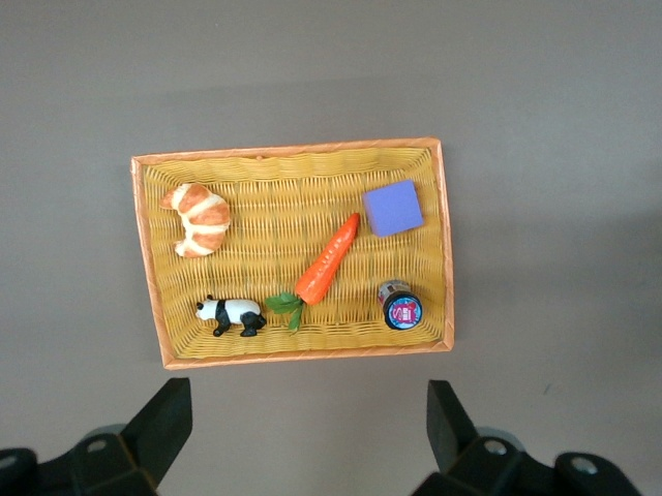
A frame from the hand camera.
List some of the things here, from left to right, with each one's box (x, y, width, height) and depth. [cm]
yellow wicker basket: [131, 137, 323, 232]; 57.0 cm
croissant: [160, 183, 71, 74]; 52.3 cm
panda figurine: [195, 296, 71, 41]; 56.0 cm
orange carrot: [265, 213, 95, 116]; 55.0 cm
blue block: [363, 180, 60, 57]; 51.2 cm

